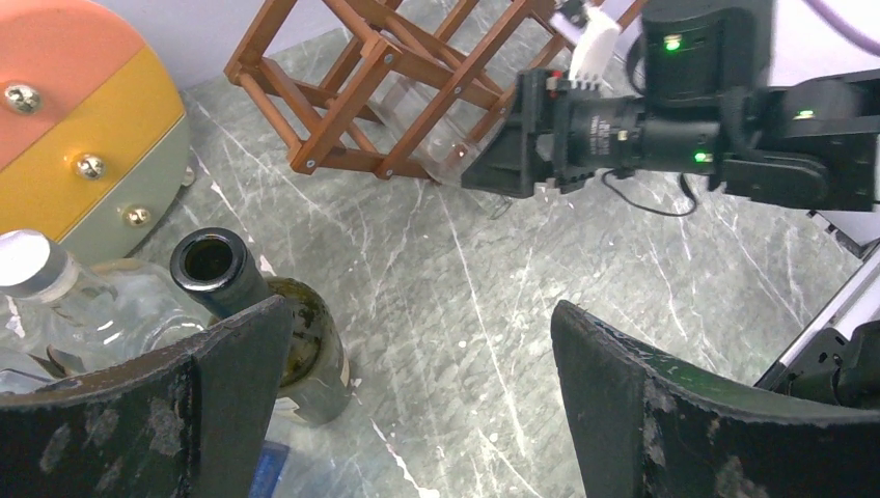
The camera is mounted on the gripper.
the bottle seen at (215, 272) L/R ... Left.
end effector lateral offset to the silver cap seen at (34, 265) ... Left 20.2 cm.
